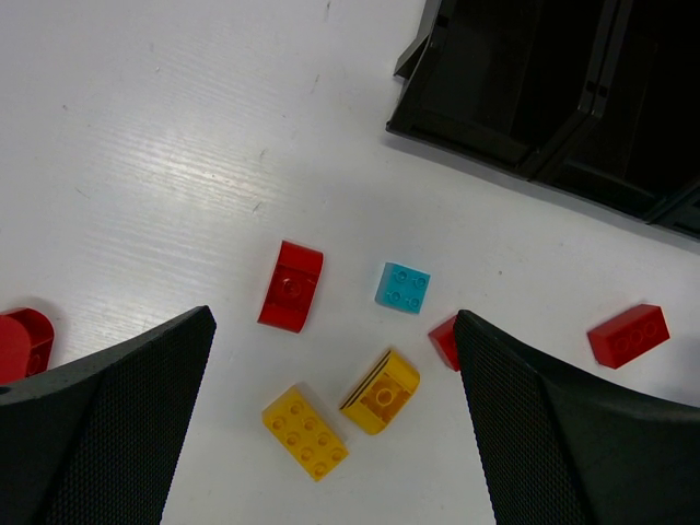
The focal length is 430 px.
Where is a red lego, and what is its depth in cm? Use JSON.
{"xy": [620, 339], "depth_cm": 36.0}
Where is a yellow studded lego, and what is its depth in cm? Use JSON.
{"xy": [290, 418], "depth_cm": 30.6}
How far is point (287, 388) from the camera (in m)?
0.32
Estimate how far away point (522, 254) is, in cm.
36.0
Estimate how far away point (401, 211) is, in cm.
33.6
